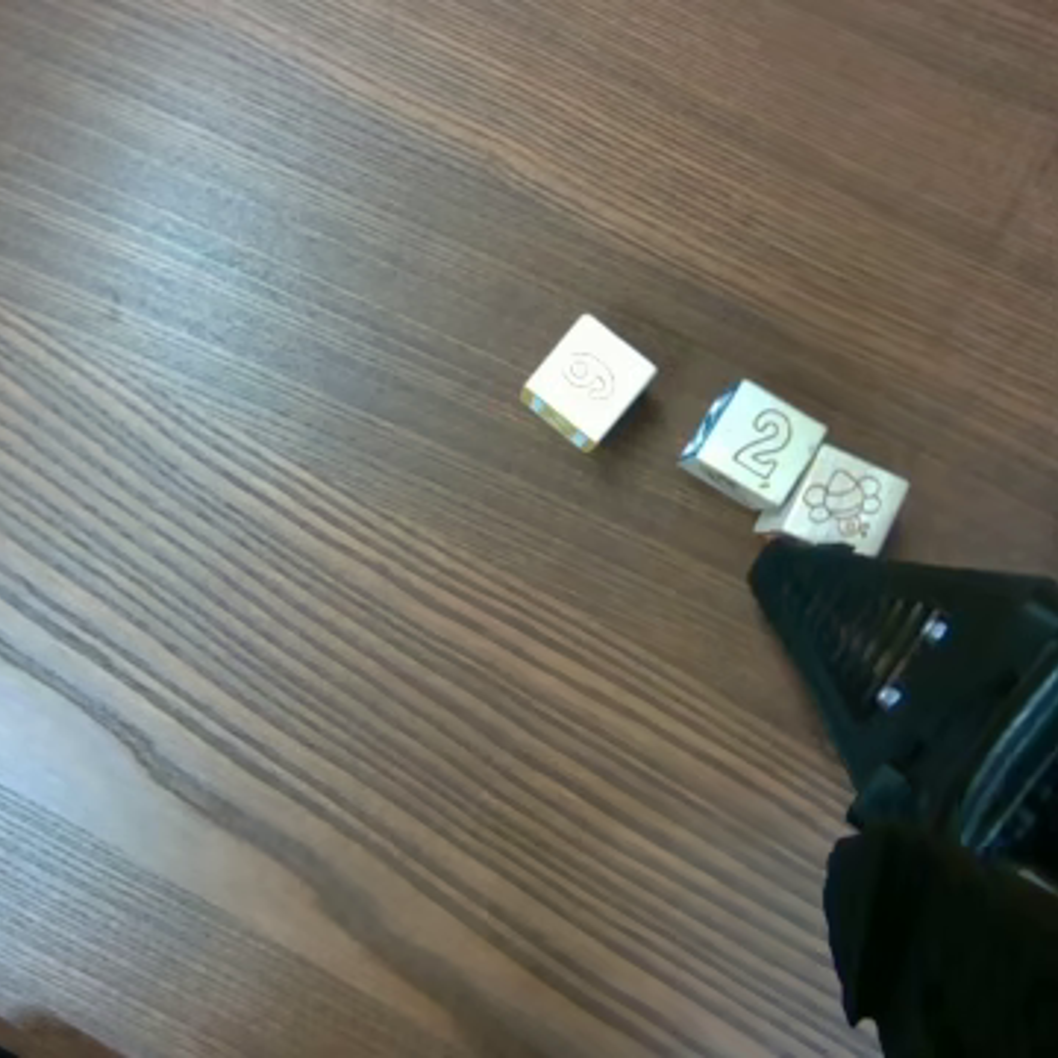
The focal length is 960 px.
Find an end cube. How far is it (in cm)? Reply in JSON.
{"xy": [589, 383], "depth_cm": 29.6}
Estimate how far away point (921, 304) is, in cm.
31.9
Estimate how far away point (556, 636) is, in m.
0.325
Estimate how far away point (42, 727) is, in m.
0.338
